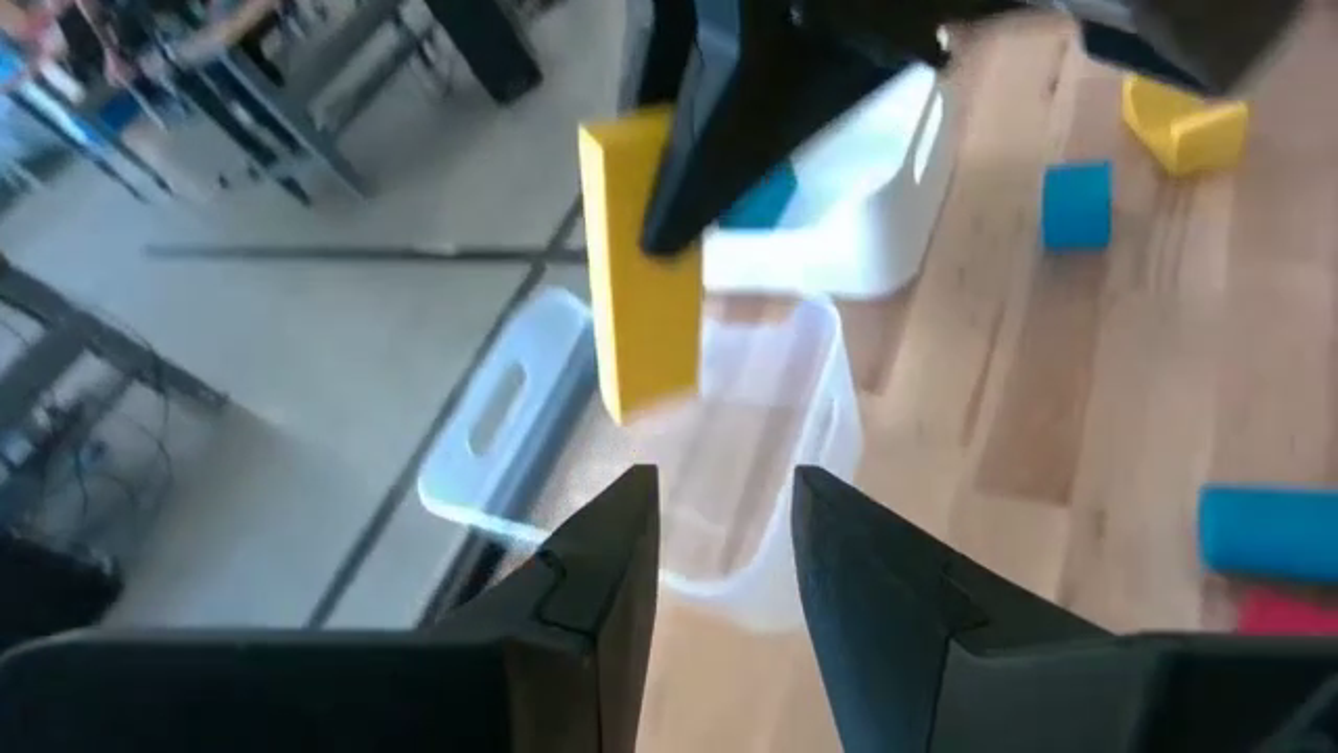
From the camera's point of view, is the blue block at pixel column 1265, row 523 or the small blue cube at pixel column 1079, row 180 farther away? the small blue cube
